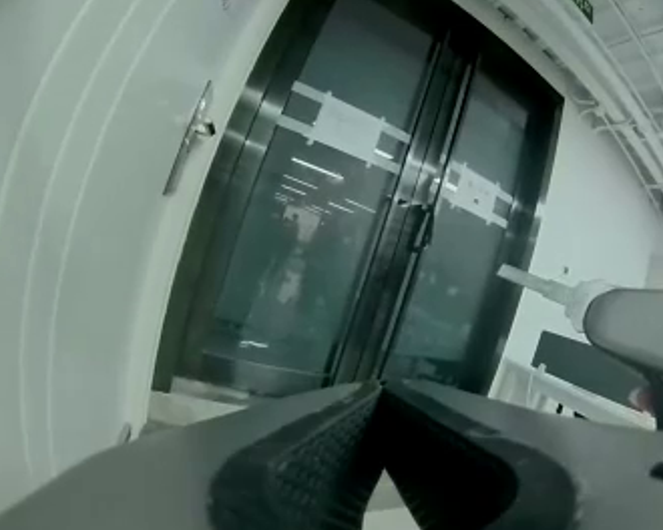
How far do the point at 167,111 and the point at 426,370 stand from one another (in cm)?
175.1

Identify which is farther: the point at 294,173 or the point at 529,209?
the point at 529,209

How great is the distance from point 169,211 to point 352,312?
0.972 metres

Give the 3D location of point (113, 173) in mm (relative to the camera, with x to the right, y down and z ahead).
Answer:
(-367, -143, 447)

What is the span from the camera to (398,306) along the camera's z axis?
155.9cm

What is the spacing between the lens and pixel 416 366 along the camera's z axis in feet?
5.549

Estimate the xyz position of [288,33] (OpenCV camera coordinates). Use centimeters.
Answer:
(-22.5, -102.8, 114.1)

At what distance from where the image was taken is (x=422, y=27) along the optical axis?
4.516 ft

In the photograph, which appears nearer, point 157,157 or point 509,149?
point 157,157

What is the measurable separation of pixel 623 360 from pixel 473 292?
5.978ft

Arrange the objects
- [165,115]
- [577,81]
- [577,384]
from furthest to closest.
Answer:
[577,81], [577,384], [165,115]

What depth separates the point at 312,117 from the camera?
4.363 ft

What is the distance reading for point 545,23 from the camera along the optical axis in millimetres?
1127

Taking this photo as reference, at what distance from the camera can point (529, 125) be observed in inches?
66.29

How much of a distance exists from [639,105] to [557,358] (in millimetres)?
1866

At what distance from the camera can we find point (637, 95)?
121.5cm

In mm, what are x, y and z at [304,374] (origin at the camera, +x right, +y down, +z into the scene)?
(-145, 559, 1530)

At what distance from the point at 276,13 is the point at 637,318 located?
1390 millimetres

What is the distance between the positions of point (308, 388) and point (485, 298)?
1.194m

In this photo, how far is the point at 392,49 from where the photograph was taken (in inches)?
53.83

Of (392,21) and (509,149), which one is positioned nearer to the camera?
(392,21)

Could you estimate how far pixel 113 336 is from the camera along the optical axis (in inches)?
27.21

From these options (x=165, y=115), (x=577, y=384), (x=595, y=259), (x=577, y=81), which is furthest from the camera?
(x=595, y=259)
